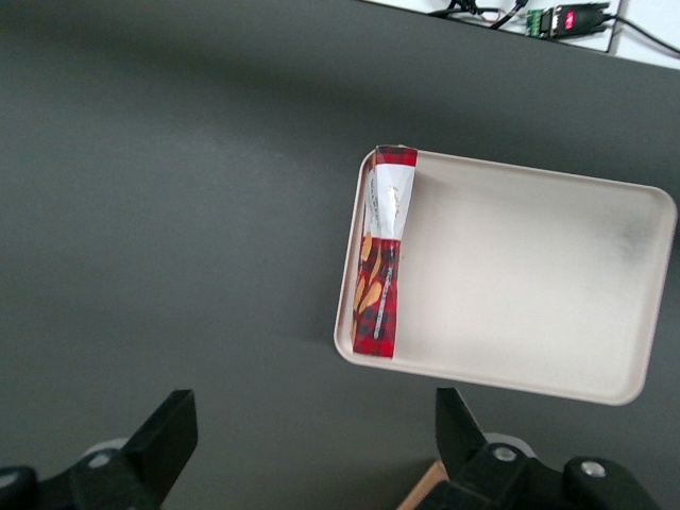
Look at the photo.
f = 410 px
Query: Less than 27 cm from the camera: is that where the cream tray at (x=521, y=287) is? Write 1 for yes and 0 for no.
Result: 0
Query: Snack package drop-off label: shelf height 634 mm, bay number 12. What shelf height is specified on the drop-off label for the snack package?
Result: The specified shelf height is 634 mm.
Query: The surface at (x=458, y=217) — depth? Tell me briefly.
Result: 50.2 cm or so.
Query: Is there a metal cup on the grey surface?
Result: No, there is no metal cup on the grey surface.
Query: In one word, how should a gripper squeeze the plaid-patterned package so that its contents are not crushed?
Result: Gently
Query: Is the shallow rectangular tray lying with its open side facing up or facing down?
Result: Facing up
Query: From this vantage point, how far off is the surface at (x=37, y=165)? Tell me briefly.
Result: Looks like 51.8 cm.
Query: Compute the depth of the red cookie box at (x=381, y=266) in camera coordinates. Tell me briefly.
Result: Roughly 40.5 cm from the viewpoint.
